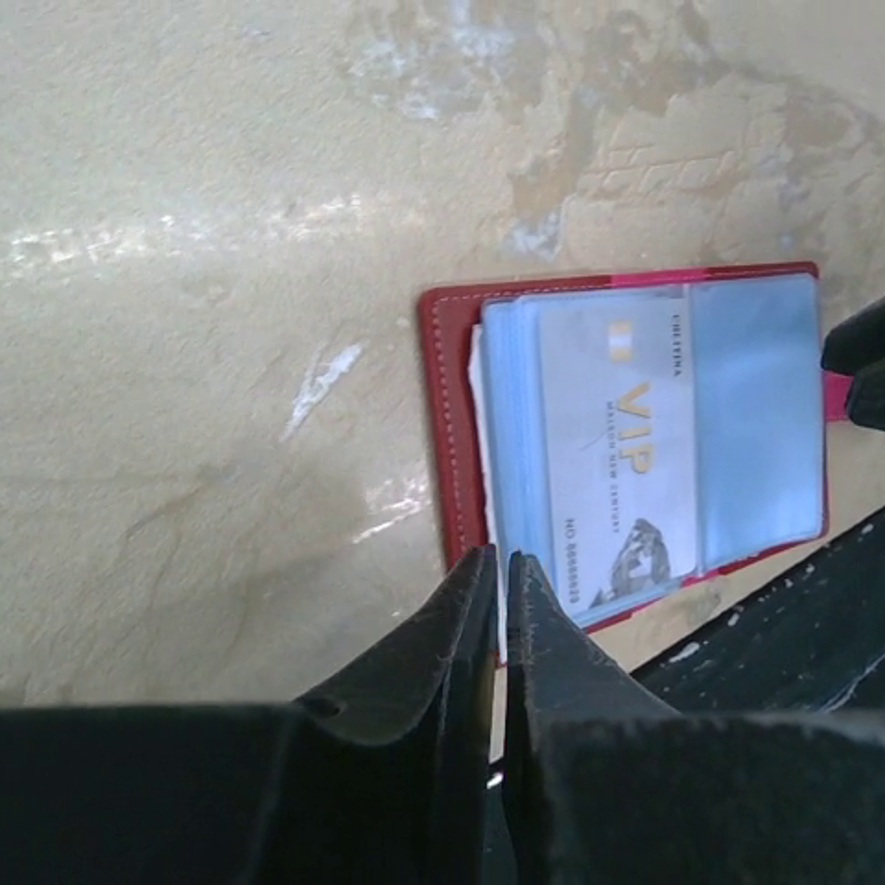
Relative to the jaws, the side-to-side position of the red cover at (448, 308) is 0.6 inches to the left.
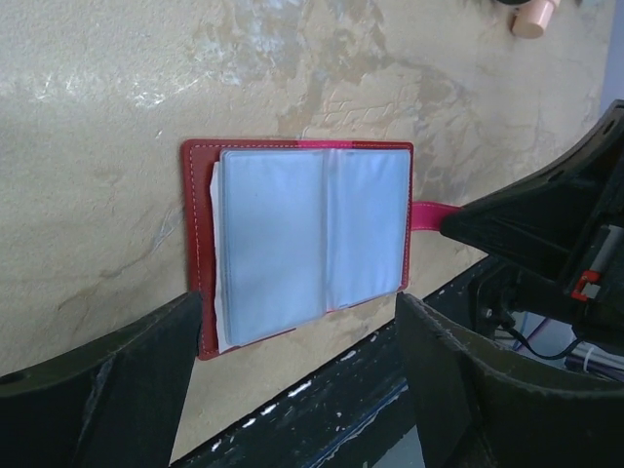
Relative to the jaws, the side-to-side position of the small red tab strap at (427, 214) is 3.4 inches to the right.
